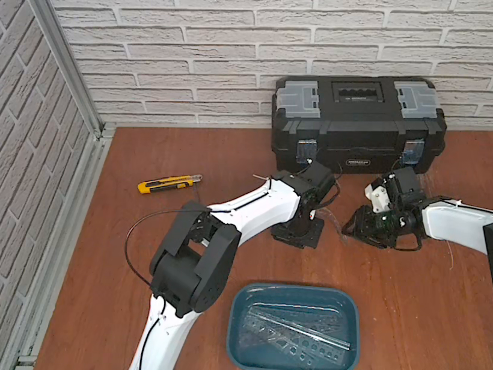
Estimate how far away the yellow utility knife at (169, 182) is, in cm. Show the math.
Edges: (136, 187), (202, 178)
Physical size: about 16.2 cm
Apparent size = sqrt((202 - 136)^2 + (187 - 178)^2) = 67 px
Focal length: about 440 px
Distance from the camera = focal length * physical size / apparent size = 440 * 16.2 / 67 = 106.4 cm
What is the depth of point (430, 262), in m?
0.976
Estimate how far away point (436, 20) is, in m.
1.016
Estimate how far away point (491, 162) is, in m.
1.168
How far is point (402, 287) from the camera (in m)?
0.934
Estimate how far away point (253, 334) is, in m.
0.863
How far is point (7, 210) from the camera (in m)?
0.869
